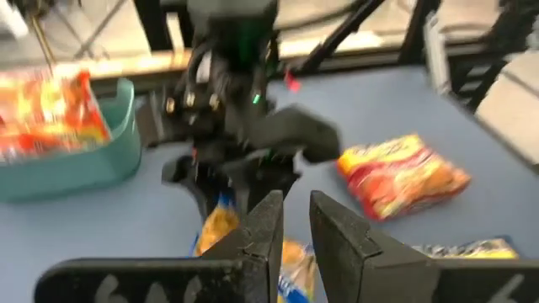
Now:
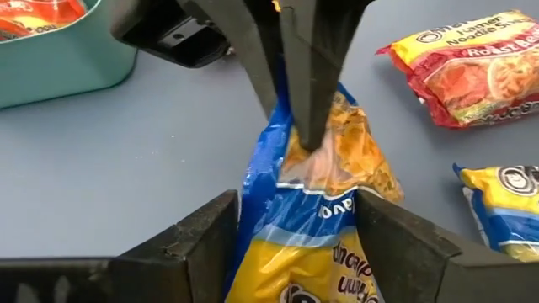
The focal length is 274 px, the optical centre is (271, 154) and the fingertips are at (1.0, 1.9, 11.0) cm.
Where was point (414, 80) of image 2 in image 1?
[351, 184]
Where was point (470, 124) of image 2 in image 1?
[386, 218]
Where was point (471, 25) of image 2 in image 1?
[386, 146]
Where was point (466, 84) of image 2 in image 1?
[383, 189]
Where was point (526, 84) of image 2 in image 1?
[418, 190]
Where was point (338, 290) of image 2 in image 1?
out of view
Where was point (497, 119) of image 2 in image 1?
[405, 212]
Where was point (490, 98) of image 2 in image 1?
[398, 200]
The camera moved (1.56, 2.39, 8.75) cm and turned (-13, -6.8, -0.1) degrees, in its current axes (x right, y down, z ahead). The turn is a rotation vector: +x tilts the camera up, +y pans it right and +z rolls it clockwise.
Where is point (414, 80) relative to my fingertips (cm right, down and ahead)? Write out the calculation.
Same point in image 1: (351, 184)
Lens distortion: small
With the camera's turn undone = (351, 184) rotated by (13, 6.8, 0.1) degrees = (388, 122)
Disparity in y = 122 - 80 = 42 px
Pixels from centre = 122 - 154 = -32 px
Depth = (focal length × move down - pixels from centre × move ahead) / disparity = (274 × 2.39 - (-32) × 8.75) / 42 = (654.86 - (-280)) / 42 = 934.86 / 42 = 22.3 cm
Right of the camera ≈ 11.8 cm
Down from the camera ≈ -6.1 cm
Offset = (right, down, depth) - fingertips = (11.8, -6.1, 22.3) - (1.0, 1.9, 11.0) = (10.8, -8.0, 11.3) cm
Between the fingers? no
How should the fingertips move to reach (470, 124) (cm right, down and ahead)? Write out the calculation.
Same point in image 1: (386, 218)
Lens distortion: small
With the camera's turn undone = (386, 218) rotated by (13, 6.8, 0.1) degrees = (423, 157)
Disparity in x = 423 - 470 = -47 px
Pixels from centre = 423 - 271 = 152 px
Depth = (focal length × move right - pixels from centre × move ahead) / disparity = (274 × 1.56 - 152 × 8.75) / (-47) = (427.44 - 1330) / (-47) = -902.56 / (-47) = 19.2 cm
Right of the camera ≈ 14.1 cm
Down from the camera ≈ -2.1 cm
Offset = (right, down, depth) - fingertips = (14.1, -2.1, 19.2) - (1.0, 1.9, 11.0) = (13.1, -4.0, 8.2) cm
Between the fingers? no
